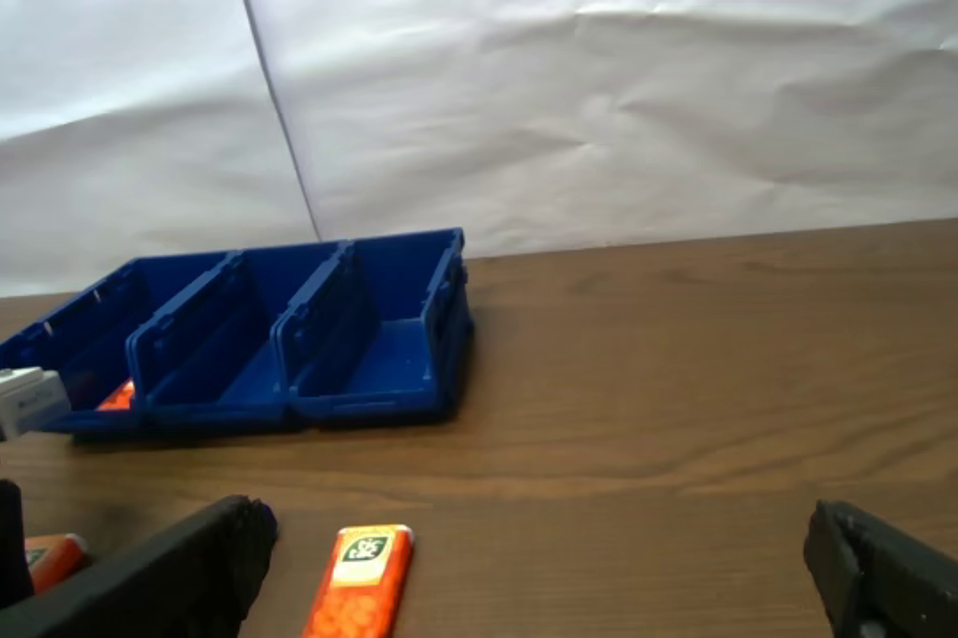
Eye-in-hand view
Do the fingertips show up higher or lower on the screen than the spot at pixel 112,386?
The fingertips are lower in the photo.
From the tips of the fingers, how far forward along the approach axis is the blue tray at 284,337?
Looking down the gripper's axis, the fingertips are behind the blue tray at 284,337 by 24.5 centimetres.
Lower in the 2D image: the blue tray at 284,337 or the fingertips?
In the 2D image, the fingertips appear lower than the blue tray at 284,337.
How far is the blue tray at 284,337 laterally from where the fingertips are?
Taken left-right from the claw, the blue tray at 284,337 is located 17.0 centimetres to the left.
